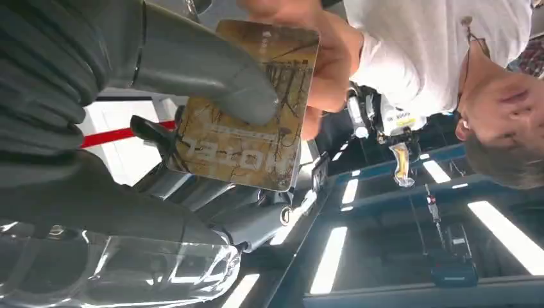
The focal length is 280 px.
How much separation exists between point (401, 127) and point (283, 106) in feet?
6.618

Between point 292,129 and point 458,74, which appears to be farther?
point 458,74

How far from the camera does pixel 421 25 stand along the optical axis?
560mm

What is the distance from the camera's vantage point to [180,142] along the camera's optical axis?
0.121 meters

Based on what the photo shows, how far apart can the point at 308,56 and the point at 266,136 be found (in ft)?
0.136

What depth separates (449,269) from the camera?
5.708 feet

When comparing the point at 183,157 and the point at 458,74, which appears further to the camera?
the point at 458,74

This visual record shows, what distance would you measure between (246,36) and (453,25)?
63.0 centimetres

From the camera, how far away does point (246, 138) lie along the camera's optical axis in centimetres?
11.8

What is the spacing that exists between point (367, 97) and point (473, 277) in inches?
53.00

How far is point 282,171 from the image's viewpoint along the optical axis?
4.52 inches

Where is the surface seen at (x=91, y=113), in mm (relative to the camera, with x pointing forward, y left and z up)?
(2750, 1810, 427)

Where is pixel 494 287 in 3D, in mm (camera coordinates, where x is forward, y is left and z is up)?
(1673, -1349, -802)

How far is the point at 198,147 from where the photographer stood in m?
0.120

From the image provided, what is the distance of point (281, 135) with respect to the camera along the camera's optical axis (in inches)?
4.60

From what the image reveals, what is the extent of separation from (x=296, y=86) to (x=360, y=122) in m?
2.061

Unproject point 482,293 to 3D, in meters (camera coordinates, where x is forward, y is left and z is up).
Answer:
(1.710, -1.303, -0.856)

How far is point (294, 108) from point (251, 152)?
26mm

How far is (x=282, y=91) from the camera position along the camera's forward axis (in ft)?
0.395

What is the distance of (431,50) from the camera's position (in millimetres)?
566
